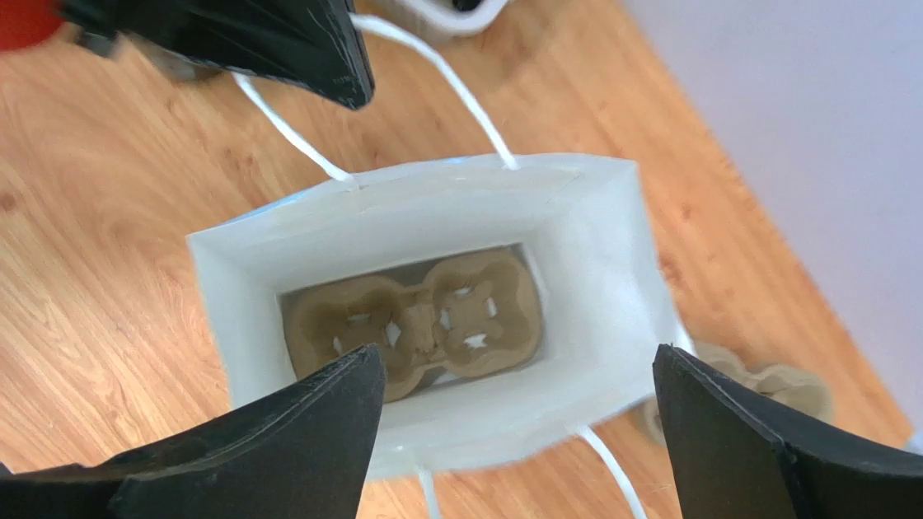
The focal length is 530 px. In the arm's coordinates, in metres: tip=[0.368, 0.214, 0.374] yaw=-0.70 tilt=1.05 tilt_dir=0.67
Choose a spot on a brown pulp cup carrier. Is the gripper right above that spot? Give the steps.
Brown pulp cup carrier: at (459, 322)
Where the gripper would land: (401, 363)
Offset right in the picture ≈ 0.054 m
Offset up in the picture ≈ 0.037 m
Picture right, in the arm's axes = (cos(yaw), sin(yaw)) = (cos(-0.70), sin(-0.70)) = (0.765, -0.644)
Picture up, in the arm's axes = (-sin(yaw), cos(yaw)) = (0.644, 0.765)
Move = offset right · picture right + offset up · picture up = 0.054 · (0.765, -0.644) + 0.037 · (0.644, 0.765) = (0.065, -0.006) m
New position = tip + move = (0.368, 0.214) + (0.065, -0.006) = (0.433, 0.208) m
Length of the move = √(0.065² + (-0.006)²) = 0.065 m
Lined up (within 0.02 m)? 0.065 ≥ 0.02, so no
